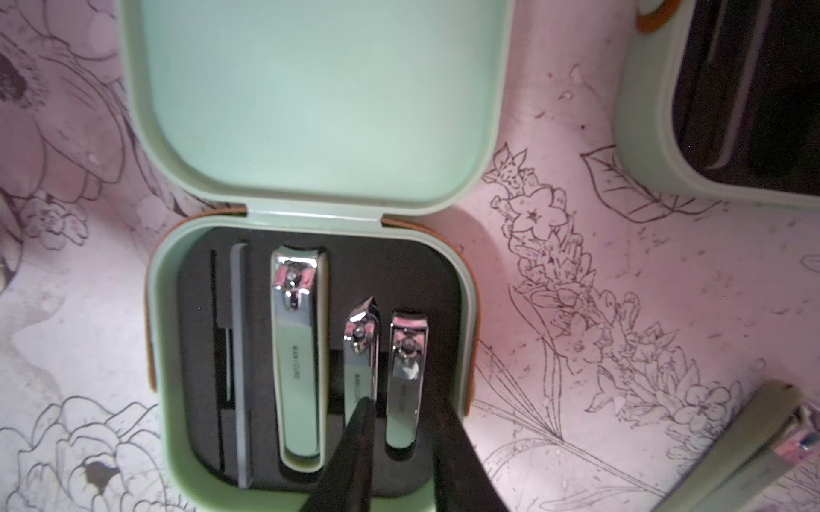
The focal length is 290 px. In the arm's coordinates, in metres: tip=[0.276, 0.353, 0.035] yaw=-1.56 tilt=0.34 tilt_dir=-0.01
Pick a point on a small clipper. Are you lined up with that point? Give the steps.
Small clipper: at (408, 326)
Where the gripper would land: (405, 392)
Error right in the picture ≈ 0.001 m
Error up in the picture ≈ 0.025 m
Picture right, in the arm's axes = (cos(yaw), sin(yaw)) = (cos(-1.56), sin(-1.56)) = (0.011, -1.000)
Picture up, in the arm's axes = (-sin(yaw), cos(yaw)) = (1.000, 0.011)
Move = error right × picture right + error up × picture up = 0.001 × (0.011, -1.000) + 0.025 × (1.000, 0.011) = (0.025, -0.001) m
New position = tip + move = (0.276, 0.353) + (0.025, -0.001) = (0.301, 0.352) m
Length of the move = √(0.025² + (-0.001)²) = 0.025 m
Lined up (within 0.02 m)? 0.025 ≥ 0.02, so no
